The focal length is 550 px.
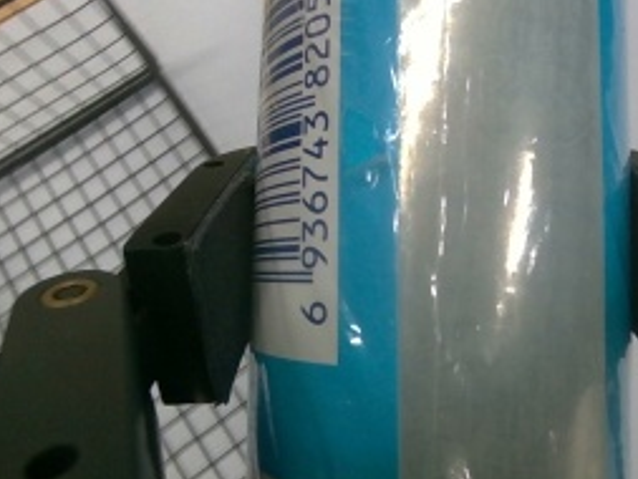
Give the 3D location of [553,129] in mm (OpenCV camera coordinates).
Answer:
(34, -16, 75)

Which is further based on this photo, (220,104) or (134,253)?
(220,104)

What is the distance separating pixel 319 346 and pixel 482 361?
0.023 meters

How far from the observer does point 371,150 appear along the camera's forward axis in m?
0.077

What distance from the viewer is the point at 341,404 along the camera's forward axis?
76 millimetres

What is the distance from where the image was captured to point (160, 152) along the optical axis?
0.965ft

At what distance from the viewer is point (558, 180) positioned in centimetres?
7.4

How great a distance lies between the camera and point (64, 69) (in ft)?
1.026

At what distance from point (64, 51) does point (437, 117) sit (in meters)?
0.296

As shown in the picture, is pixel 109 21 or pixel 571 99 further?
pixel 109 21

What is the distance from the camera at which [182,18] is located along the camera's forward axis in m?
0.314

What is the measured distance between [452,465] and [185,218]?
0.051 metres

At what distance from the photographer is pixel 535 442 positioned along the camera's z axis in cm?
7.0

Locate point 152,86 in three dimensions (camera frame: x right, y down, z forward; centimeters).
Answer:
(-8.6, -8.1, 30.5)

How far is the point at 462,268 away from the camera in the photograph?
73 millimetres

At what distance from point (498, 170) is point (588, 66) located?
0.022 metres

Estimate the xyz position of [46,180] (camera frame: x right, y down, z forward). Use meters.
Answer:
(-0.136, -0.030, 0.299)

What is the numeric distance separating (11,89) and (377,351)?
307 millimetres

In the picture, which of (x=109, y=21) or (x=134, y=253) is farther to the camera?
(x=109, y=21)

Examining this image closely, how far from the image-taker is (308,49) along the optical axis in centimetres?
8.3

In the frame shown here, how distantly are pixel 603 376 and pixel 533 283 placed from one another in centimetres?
1.8
